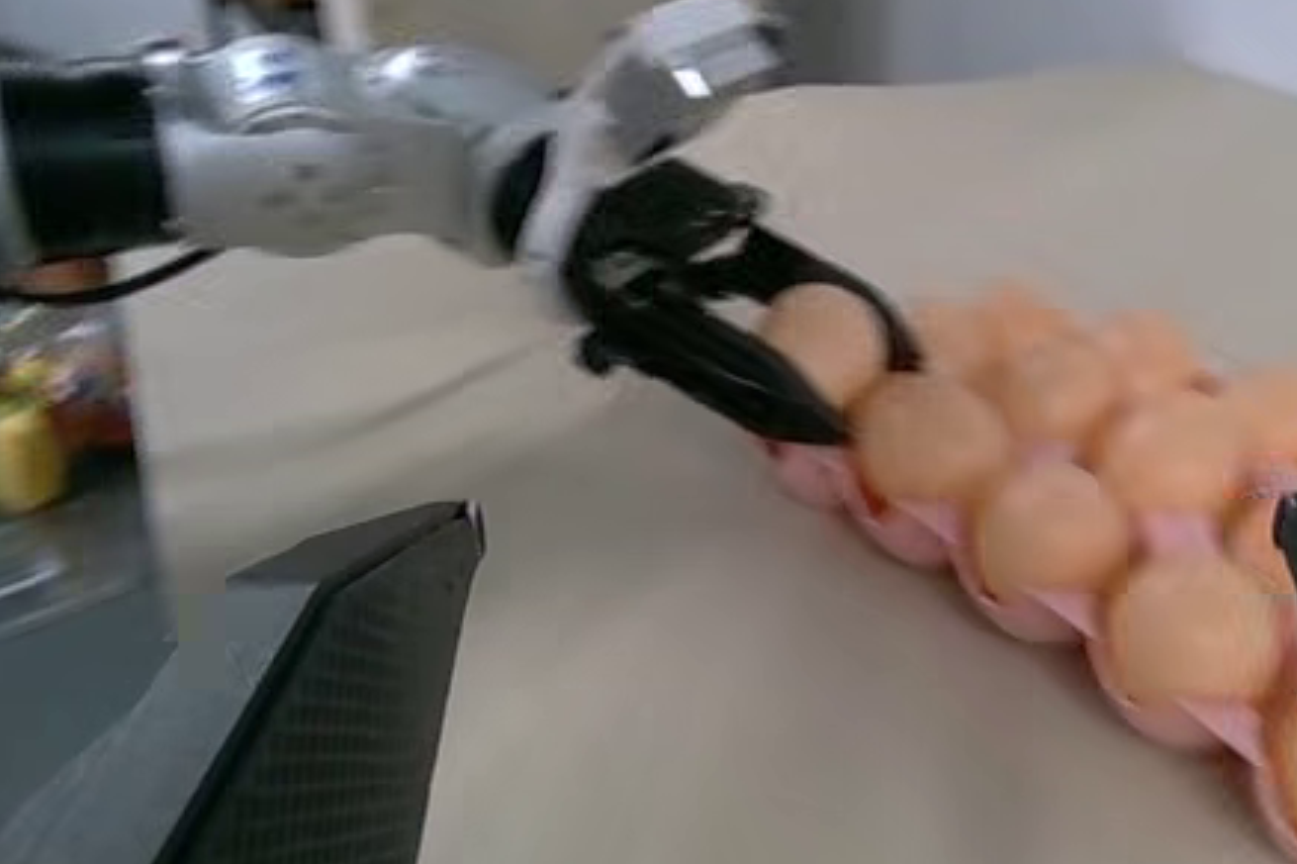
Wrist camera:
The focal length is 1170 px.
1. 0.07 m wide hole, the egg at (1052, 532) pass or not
yes
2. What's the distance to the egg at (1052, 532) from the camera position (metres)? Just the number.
0.307
